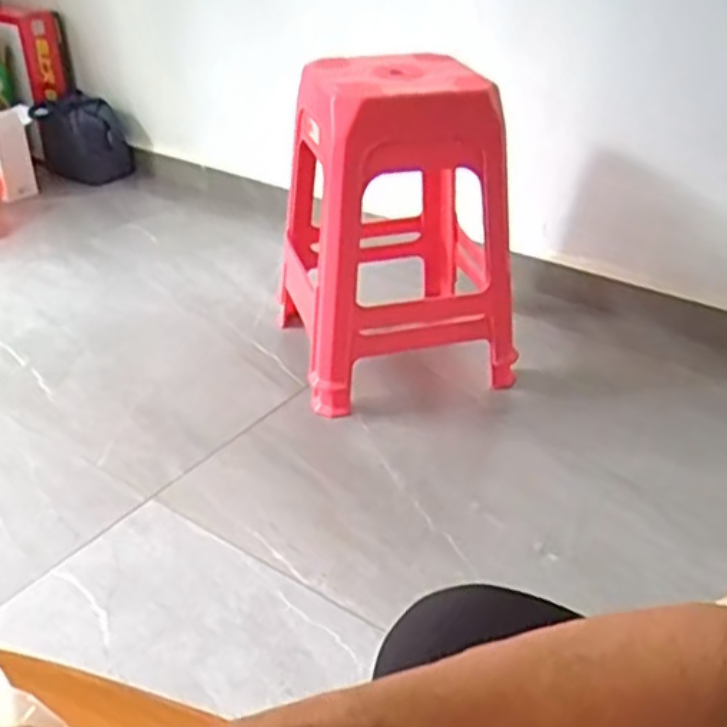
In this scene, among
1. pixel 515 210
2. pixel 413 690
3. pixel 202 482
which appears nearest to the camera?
pixel 413 690

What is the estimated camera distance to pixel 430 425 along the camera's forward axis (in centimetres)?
137.8

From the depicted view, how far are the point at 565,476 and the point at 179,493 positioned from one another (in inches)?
22.78

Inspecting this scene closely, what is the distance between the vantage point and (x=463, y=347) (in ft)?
4.610

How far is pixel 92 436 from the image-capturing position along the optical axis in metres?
1.333

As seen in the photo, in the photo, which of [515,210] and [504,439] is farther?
[515,210]

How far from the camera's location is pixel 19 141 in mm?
2294

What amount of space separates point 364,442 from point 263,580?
0.313 metres

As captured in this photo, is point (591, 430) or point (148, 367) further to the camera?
point (148, 367)

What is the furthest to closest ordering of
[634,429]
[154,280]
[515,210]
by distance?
1. [515,210]
2. [154,280]
3. [634,429]

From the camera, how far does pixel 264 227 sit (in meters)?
2.289

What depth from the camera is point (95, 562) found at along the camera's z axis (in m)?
1.098

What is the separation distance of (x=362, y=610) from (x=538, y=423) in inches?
19.14

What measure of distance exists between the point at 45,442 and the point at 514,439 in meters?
0.745

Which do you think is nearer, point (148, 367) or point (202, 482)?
point (202, 482)

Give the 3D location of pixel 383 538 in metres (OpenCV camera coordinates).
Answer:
(0.028, 0.242, 1.149)

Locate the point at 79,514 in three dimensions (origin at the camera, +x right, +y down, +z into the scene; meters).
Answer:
(-0.400, 0.212, 1.177)

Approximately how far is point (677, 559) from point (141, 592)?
0.699 meters

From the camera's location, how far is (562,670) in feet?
1.024

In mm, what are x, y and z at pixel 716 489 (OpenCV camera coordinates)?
(531, 190, 1244)

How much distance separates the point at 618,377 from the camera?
4.878 feet

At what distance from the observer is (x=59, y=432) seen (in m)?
1.345

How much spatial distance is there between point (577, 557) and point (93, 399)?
830 mm
